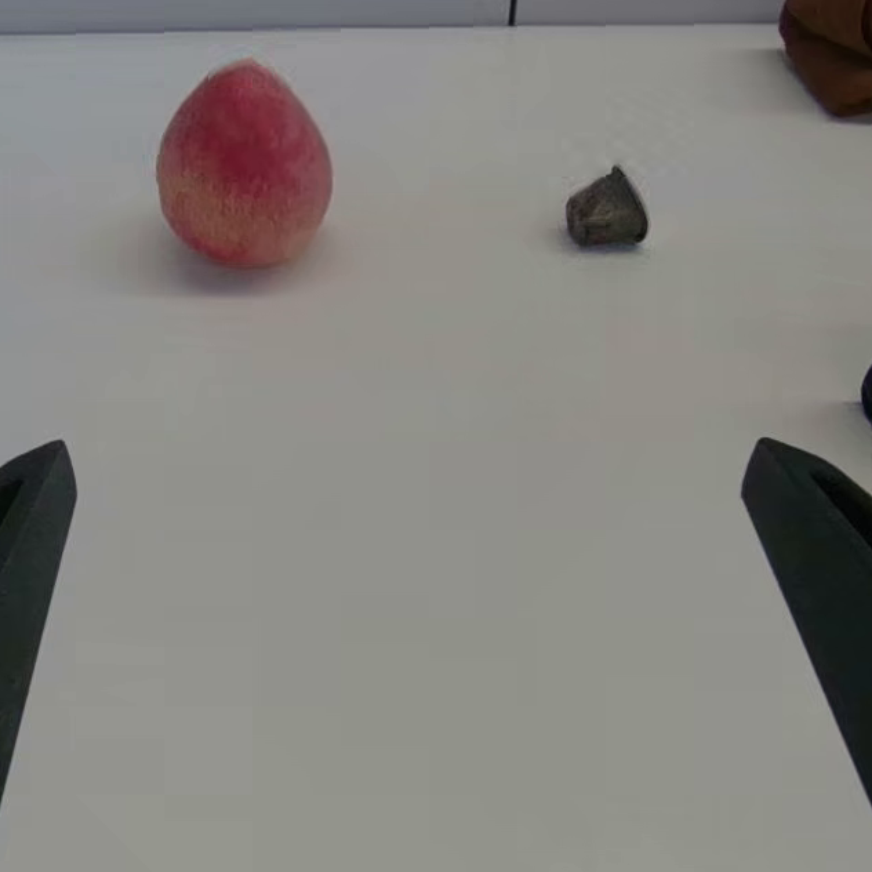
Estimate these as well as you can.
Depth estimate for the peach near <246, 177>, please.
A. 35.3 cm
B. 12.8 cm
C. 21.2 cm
A.
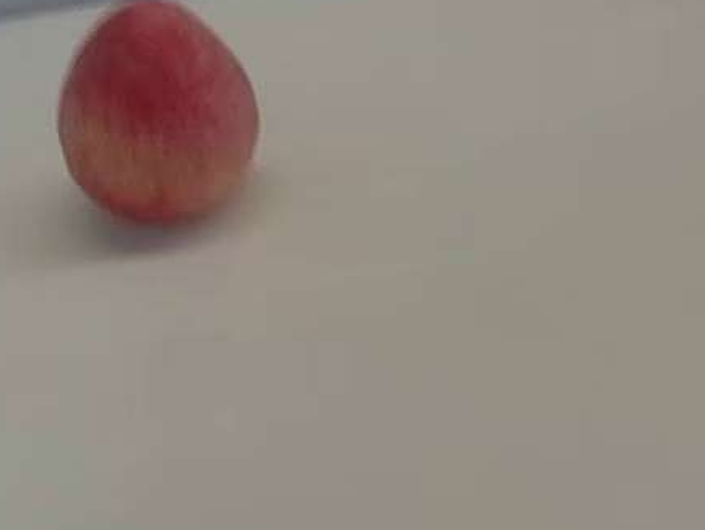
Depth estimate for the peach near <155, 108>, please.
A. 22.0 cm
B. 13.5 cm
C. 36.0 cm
C.
